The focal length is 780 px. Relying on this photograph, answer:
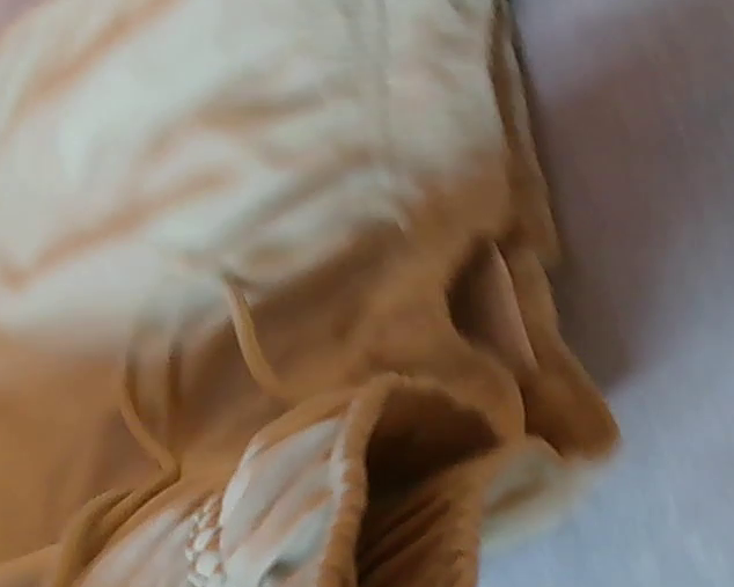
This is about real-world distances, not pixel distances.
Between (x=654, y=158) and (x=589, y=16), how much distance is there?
0.048 meters

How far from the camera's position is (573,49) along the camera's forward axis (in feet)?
0.714

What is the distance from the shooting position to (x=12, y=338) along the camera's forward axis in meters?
0.352

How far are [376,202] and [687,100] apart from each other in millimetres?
98

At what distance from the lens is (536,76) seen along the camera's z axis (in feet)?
0.735

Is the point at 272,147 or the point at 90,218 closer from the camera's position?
the point at 272,147

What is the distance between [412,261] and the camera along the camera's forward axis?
0.226 metres

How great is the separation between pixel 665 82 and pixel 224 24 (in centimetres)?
16.3

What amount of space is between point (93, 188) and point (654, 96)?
0.756ft

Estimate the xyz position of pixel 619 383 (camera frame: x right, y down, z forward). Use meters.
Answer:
(0.069, 0.024, 0.202)

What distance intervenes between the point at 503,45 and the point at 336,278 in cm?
8.9

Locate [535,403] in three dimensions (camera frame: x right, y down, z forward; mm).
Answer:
(44, 28, 198)

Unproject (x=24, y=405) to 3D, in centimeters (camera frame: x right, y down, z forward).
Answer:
(-16.3, 5.2, 34.3)

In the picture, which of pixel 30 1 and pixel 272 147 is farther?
pixel 30 1

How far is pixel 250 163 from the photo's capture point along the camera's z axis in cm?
26.6

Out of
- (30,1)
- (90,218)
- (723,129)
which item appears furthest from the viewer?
(30,1)

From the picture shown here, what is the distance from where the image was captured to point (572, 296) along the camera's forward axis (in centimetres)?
21.2

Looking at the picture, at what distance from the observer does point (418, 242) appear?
0.748 ft

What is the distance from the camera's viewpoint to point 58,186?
1.099ft

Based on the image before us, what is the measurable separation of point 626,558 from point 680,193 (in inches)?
3.93

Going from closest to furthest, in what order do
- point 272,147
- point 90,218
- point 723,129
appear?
point 723,129, point 272,147, point 90,218

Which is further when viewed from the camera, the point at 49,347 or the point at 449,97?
the point at 49,347

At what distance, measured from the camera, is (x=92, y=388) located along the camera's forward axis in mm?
312
